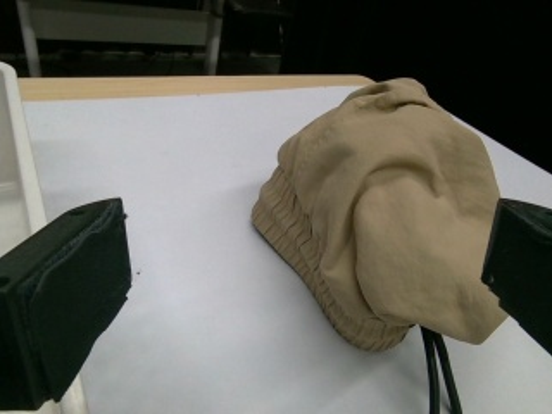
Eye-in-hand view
Tell me if the surface at column 180, row 71 is nearer to the camera than 3000 mm. Reply YES or NO. YES.
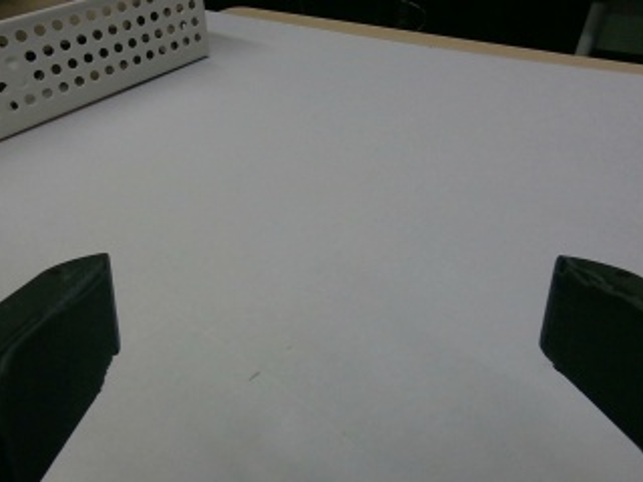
Tell me if the surface at column 378, row 147 is nearer to the camera than 500 mm. Reply YES or NO. YES.
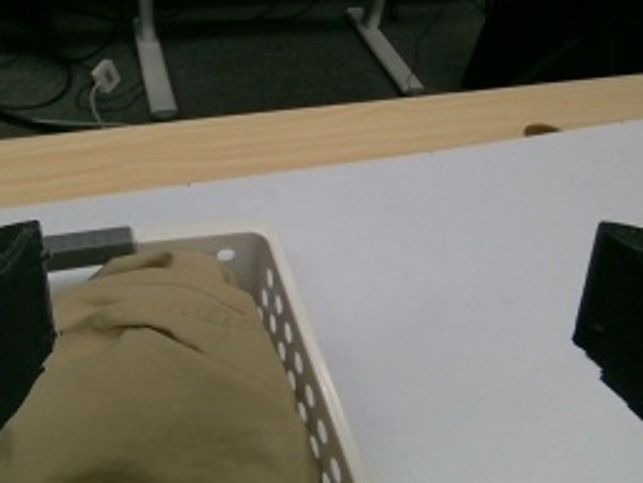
Tell me if the surface at column 504, row 444 is nearer to the camera than 100 mm. Reply YES or NO. NO.
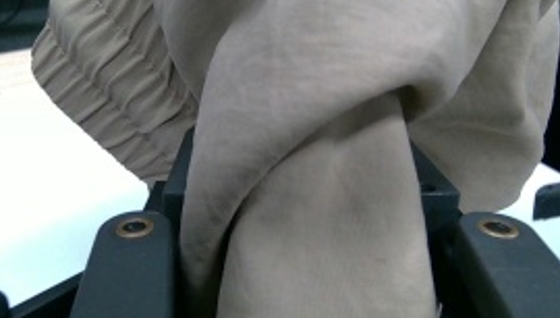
Tell me if the surface at column 108, row 279 is nearer to the camera than 40 mm. Reply YES or NO. NO.
